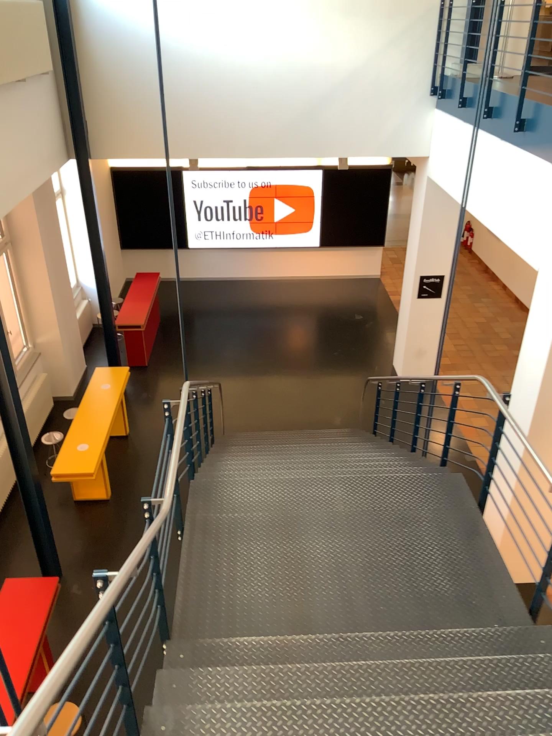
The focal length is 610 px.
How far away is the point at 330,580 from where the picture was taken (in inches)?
153

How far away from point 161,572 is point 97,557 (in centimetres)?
105

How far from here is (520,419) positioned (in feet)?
12.0

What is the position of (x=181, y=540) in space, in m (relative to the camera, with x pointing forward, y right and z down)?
(4.19, -0.64, 1.24)

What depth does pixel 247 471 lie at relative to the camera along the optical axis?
4.90m

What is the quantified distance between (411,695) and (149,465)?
6.06ft

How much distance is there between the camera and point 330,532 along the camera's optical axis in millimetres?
4277

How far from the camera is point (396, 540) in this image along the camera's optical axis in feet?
13.8

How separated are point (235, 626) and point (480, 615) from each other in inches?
56.7

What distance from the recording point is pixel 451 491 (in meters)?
4.64

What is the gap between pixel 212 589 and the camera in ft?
12.5

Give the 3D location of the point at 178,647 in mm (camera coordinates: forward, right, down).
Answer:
(3240, -512, 1522)

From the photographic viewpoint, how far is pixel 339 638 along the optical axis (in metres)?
3.33

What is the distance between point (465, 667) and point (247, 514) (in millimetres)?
1851

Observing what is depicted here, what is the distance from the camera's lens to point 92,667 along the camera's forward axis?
205 cm

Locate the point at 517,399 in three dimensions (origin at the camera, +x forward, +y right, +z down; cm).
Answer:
(372, 148, 24)
